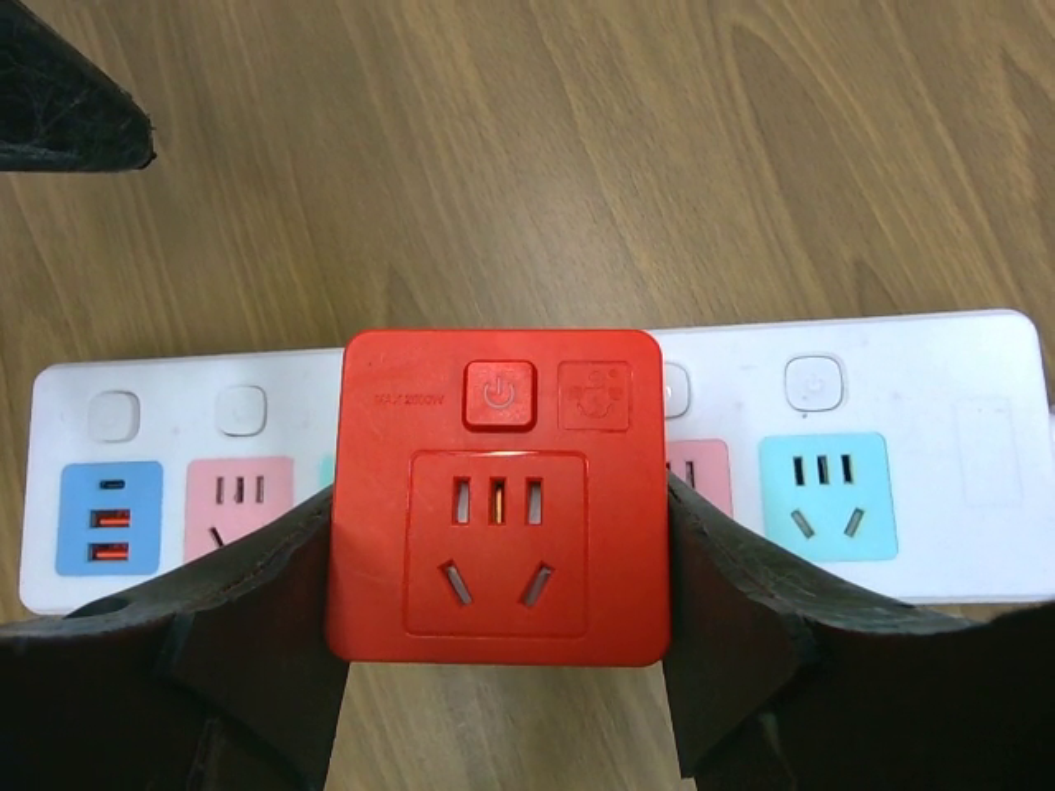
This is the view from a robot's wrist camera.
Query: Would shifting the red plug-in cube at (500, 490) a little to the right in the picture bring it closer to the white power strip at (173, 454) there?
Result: No
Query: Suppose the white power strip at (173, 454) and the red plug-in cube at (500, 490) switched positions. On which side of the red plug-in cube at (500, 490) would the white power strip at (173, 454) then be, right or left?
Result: Right
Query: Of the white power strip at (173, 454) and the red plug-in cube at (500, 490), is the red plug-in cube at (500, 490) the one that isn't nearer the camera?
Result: No
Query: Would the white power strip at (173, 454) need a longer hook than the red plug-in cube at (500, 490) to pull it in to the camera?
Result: Yes
